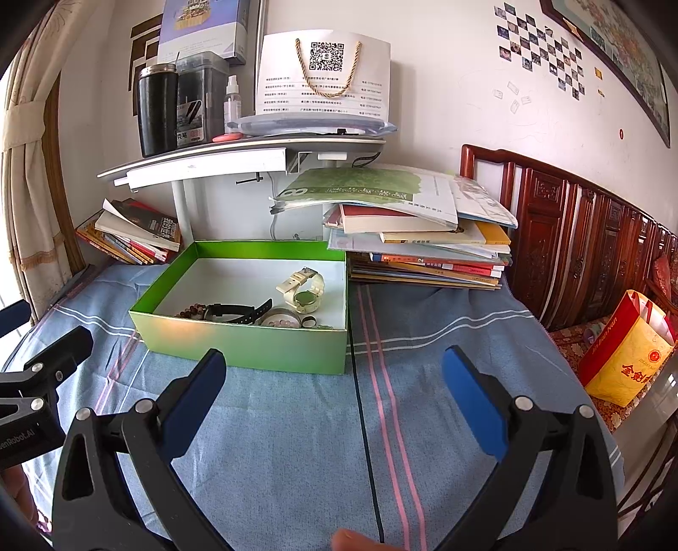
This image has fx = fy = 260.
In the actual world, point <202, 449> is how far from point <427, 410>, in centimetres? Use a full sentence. A string stretched from point <202, 449> to point <427, 410> would measure 23.5 cm.
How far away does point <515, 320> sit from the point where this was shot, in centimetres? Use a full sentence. Along the camera's viewing axis, point <515, 320> is 34.9 cm out.
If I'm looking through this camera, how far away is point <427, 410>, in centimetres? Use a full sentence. The depth at point <427, 410> is 23.8 cm.
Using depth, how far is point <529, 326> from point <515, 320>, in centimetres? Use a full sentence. Point <529, 326> and point <515, 320> sit about 2.9 cm from each other.
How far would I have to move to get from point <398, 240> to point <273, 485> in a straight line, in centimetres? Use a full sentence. The distance from point <398, 240> to point <273, 485> is 33.8 cm.
